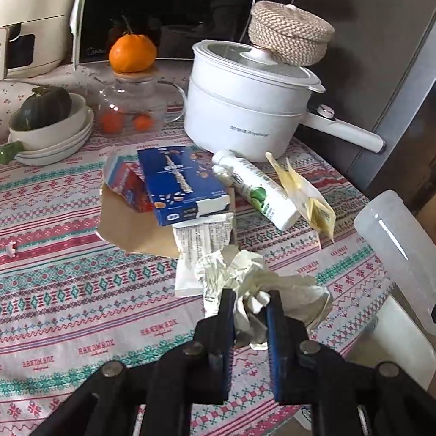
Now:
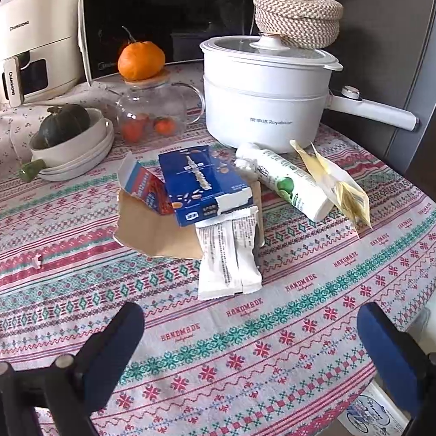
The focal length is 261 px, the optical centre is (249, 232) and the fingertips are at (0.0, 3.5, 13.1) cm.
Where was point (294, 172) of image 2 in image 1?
[267, 183]
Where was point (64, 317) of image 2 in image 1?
[42, 309]
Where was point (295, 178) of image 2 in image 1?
[268, 189]
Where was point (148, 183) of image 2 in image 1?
[128, 179]
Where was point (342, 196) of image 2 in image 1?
[311, 210]
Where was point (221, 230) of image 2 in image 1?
[199, 232]
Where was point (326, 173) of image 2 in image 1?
[297, 187]
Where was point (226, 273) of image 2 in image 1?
[202, 273]
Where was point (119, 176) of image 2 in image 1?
[102, 169]
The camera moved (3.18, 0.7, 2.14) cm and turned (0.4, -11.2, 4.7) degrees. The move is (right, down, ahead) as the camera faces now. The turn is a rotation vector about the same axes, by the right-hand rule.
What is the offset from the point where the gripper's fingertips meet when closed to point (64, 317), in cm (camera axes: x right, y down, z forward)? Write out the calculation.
In image 1: (42, 309)
Lens distortion: too large to triangulate
Depth by eye ≈ 22.2 cm
Right of the camera ≈ -20.3 cm
Down from the camera ≈ 9.3 cm
Offset = (right, down, depth) − fingertips = (-20.3, 9.3, 22.2) − (0.0, 3.5, 13.1) = (-20.3, 5.8, 9.1) cm
Would the fingertips close on that exact spot? no
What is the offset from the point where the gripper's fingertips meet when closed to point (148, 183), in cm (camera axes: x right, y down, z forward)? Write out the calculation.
In image 1: (128, 179)
Lens distortion: too large to triangulate
Depth by eye ≈ 33.1 cm
Right of the camera ≈ -13.7 cm
Down from the camera ≈ -6.7 cm
Offset = (right, down, depth) − fingertips = (-13.7, -6.7, 33.1) − (0.0, 3.5, 13.1) = (-13.7, -10.2, 20.0) cm
Would the fingertips close on that exact spot? no
